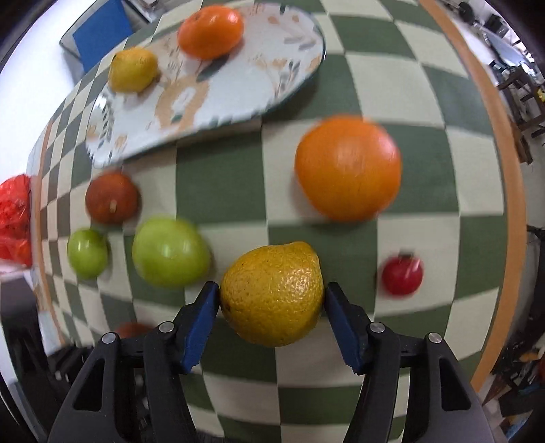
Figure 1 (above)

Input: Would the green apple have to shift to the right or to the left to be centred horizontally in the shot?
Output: right
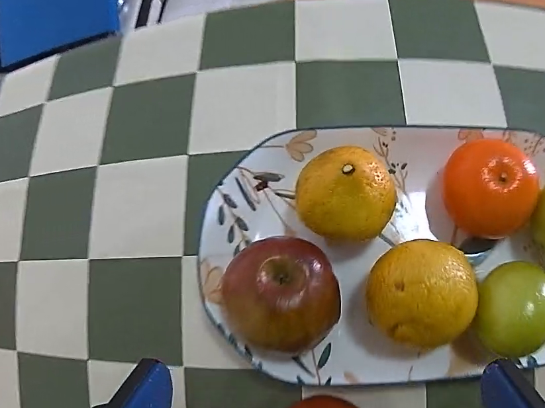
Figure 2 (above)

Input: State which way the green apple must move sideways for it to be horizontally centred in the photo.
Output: left
